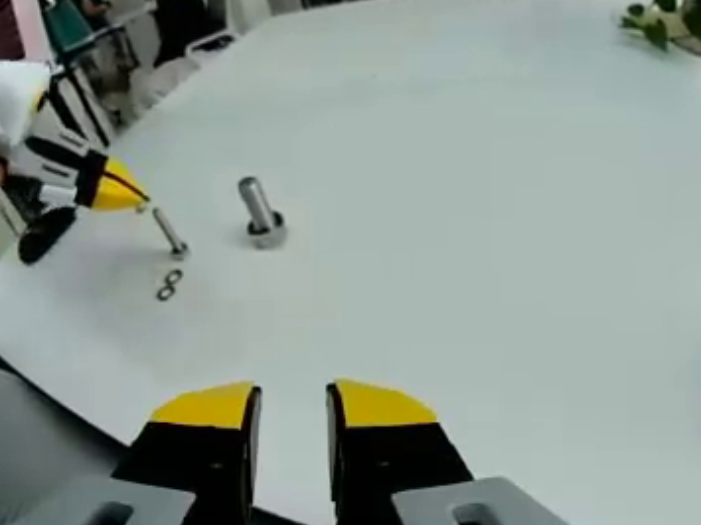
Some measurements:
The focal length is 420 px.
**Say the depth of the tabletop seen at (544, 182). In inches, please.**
About 14.3 in.

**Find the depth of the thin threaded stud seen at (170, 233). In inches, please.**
Somewhere near 15.2 in.

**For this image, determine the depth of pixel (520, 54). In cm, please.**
Looks like 56.9 cm.

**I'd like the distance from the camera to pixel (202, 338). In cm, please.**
Close to 31.8 cm.

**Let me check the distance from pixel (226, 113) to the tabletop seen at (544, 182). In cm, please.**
roughly 51.3 cm

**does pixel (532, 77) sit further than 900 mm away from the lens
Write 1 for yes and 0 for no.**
0

